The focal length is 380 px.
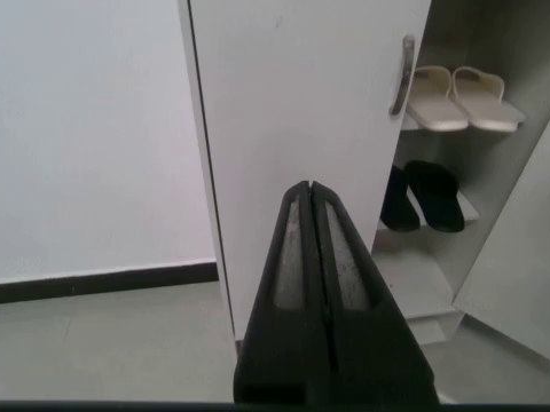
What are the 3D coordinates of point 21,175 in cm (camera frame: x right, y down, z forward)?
(-47.5, -5.7, 71.1)

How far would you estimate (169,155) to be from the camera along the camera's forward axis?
2.390 feet

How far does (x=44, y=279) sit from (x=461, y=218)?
0.910m

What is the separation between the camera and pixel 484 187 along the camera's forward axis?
66.2 cm

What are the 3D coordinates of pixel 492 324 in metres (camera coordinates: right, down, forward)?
(0.430, 0.235, 0.733)

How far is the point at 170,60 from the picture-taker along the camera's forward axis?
0.618 metres

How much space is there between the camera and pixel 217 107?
1.289 feet

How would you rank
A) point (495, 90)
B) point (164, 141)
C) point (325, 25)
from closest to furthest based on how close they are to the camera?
point (325, 25) < point (495, 90) < point (164, 141)

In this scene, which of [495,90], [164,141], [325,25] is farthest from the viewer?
[164,141]

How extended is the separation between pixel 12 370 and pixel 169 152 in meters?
0.592

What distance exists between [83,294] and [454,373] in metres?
0.888

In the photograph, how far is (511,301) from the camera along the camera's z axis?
680mm

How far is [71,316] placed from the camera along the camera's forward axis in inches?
35.21

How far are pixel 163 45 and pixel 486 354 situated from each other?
36.55 inches

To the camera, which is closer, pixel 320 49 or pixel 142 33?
pixel 320 49

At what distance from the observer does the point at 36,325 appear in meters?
0.879

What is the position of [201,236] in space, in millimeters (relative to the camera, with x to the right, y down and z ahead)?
(-171, 71, 878)

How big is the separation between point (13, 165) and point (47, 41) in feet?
0.821

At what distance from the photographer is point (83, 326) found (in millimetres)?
877

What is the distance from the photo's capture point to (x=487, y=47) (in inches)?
24.87

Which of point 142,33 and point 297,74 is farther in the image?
point 142,33

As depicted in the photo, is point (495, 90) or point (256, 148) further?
point (495, 90)

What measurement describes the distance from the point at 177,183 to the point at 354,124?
1.463ft
